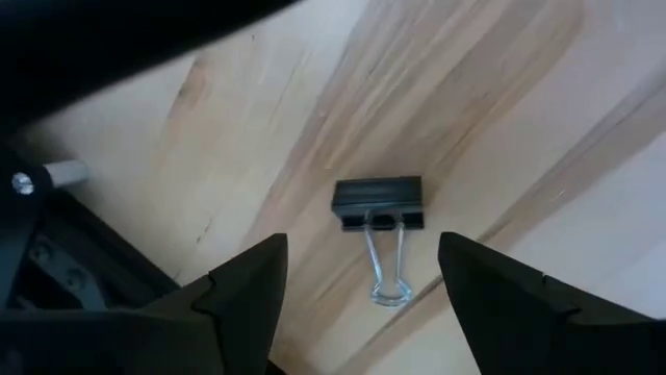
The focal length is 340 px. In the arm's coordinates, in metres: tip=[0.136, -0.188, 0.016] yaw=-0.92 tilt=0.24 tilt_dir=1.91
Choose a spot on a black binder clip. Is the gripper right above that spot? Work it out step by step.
Black binder clip: at (378, 203)
Spot straight below the gripper: (375, 223)
Error right in the picture ≈ 0.001 m
Error up in the picture ≈ 0.009 m
Picture right, in the arm's axes = (cos(yaw), sin(yaw)) = (cos(-0.92), sin(-0.92)) = (0.606, -0.796)
Picture up, in the arm's axes = (-sin(yaw), cos(yaw)) = (0.796, 0.606)
Move = error right × picture right + error up × picture up = 0.001 × (0.606, -0.796) + 0.009 × (0.796, 0.606) = (0.008, 0.005) m
Goal = tip + move = (0.136, -0.188) + (0.008, 0.005) = (0.144, -0.183) m
Length of the move = √(0.008² + 0.005²) = 0.009 m
Lined up (within 0.02 m)? 0.009 < 0.02, so yes
